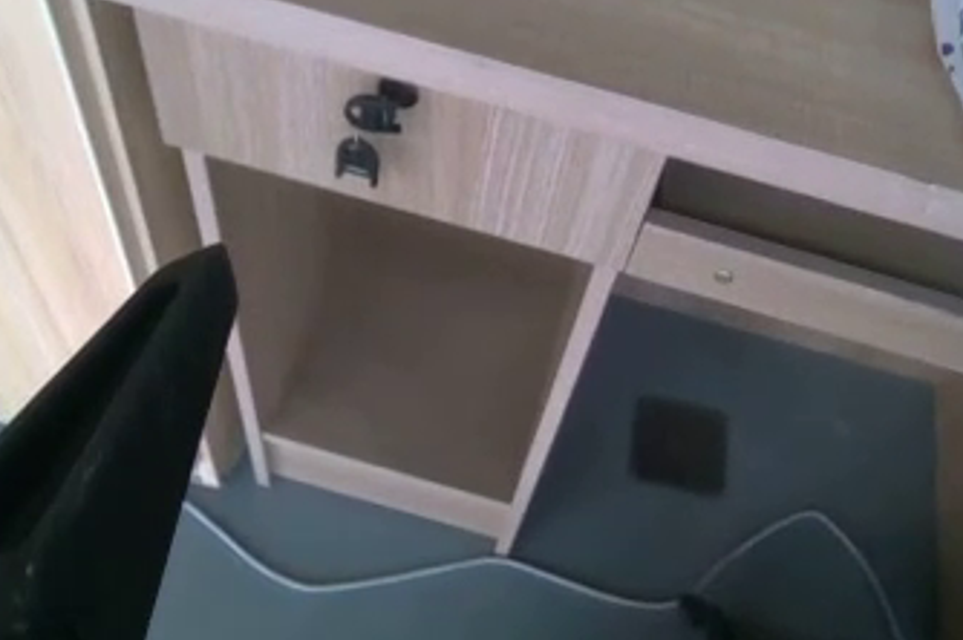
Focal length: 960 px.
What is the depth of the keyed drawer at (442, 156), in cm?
54.2
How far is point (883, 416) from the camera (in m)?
1.198
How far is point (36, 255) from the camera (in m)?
0.706
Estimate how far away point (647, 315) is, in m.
1.237
